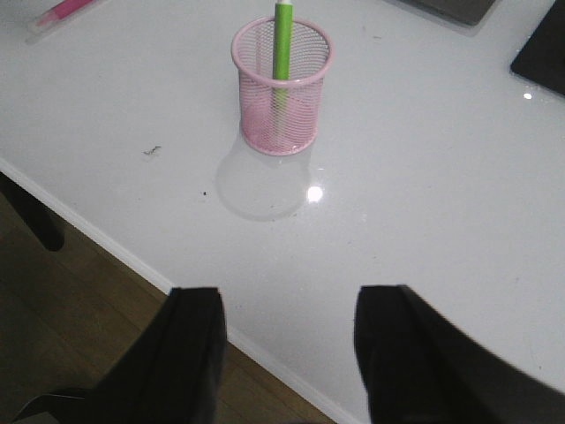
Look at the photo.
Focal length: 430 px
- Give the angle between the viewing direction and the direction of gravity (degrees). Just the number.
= 31
